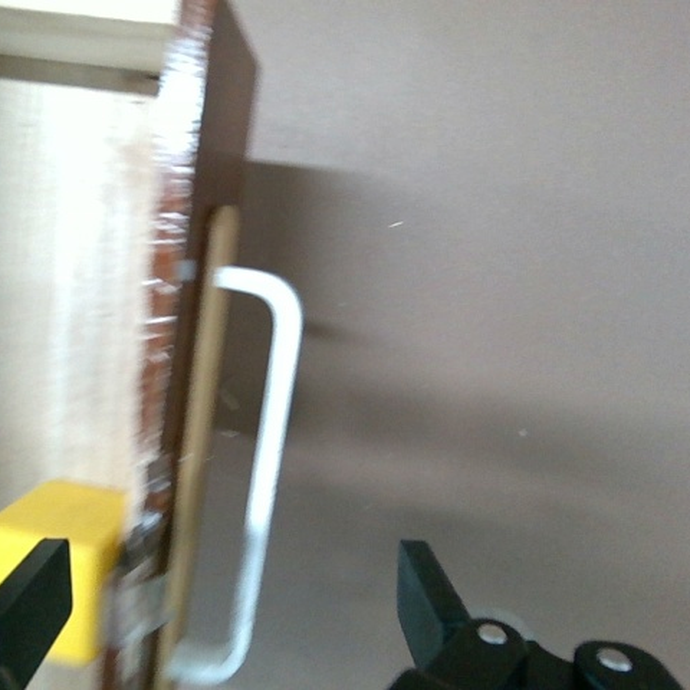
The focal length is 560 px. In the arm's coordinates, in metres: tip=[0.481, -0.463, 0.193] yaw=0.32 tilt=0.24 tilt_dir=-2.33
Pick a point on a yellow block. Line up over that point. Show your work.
Yellow block: at (82, 513)
Going straight down, the gripper lands at: (315, 390)
Offset right in the picture ≈ -0.078 m
Offset up in the picture ≈ -0.017 m
Picture right, in the arm's axes = (cos(yaw), sin(yaw)) = (cos(0.32), sin(0.32)) = (0.949, 0.315)
Picture up, in the arm's axes = (-sin(yaw), cos(yaw)) = (-0.315, 0.949)
Move = offset right × picture right + offset up × picture up = -0.078 × (0.949, 0.315) + (-0.017) × (-0.315, 0.949) = (-0.069, -0.041) m
Target = tip + move = (0.481, -0.463) + (-0.069, -0.041) = (0.412, -0.504) m
Length of the move = √((-0.069)² + (-0.041)²) = 0.080 m
Lined up before moving (within 0.02 m)? 0.080 ≥ 0.02, so no
